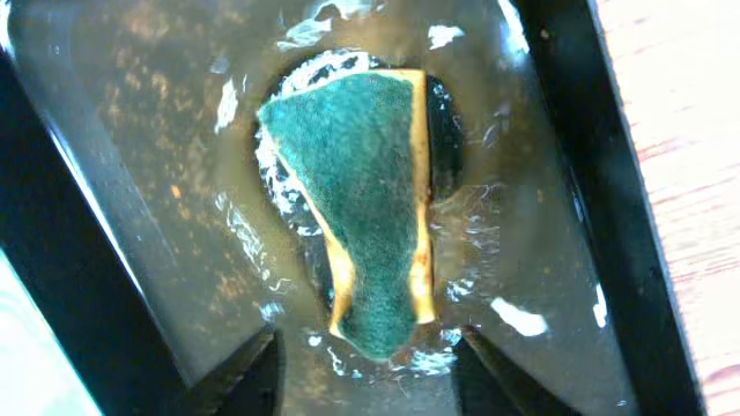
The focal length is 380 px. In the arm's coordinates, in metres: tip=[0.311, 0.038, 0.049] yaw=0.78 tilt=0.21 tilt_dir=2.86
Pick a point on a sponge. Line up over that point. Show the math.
Sponge: at (345, 127)
Where the gripper would land: (375, 296)
Offset right in the picture ~ -0.009 m
Offset up in the picture ~ 0.053 m
Picture right, in the arm's axes = (cos(yaw), sin(yaw)) = (cos(0.78), sin(0.78)) = (0.711, 0.703)
Picture up, in the arm's axes = (-sin(yaw), cos(yaw)) = (-0.703, 0.711)
Move = offset right * picture right + offset up * picture up = -0.009 * (0.711, 0.703) + 0.053 * (-0.703, 0.711) = (-0.044, 0.031) m
New position = tip + move = (0.311, 0.038) + (-0.044, 0.031) = (0.267, 0.069) m
Distance to move = sqrt((-0.044)**2 + 0.031**2) = 0.054 m
Lined up before the move (within 0.02 m)? 0.054 >= 0.02, so no
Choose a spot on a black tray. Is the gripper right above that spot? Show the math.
Black tray: at (58, 247)
Where the gripper would land: (375, 296)
Offset right in the picture ~ -0.119 m
Offset up in the picture ~ 0.008 m
Picture right, in the arm's axes = (cos(yaw), sin(yaw)) = (cos(0.78), sin(0.78)) = (0.711, 0.703)
Picture up, in the arm's axes = (-sin(yaw), cos(yaw)) = (-0.703, 0.711)
Move = offset right * picture right + offset up * picture up = -0.119 * (0.711, 0.703) + 0.008 * (-0.703, 0.711) = (-0.090, -0.078) m
New position = tip + move = (0.311, 0.038) + (-0.090, -0.078) = (0.221, -0.040) m
Distance to move = sqrt((-0.090)**2 + (-0.078)**2) = 0.119 m
Lined up (within 0.02 m)? 0.119 >= 0.02, so no
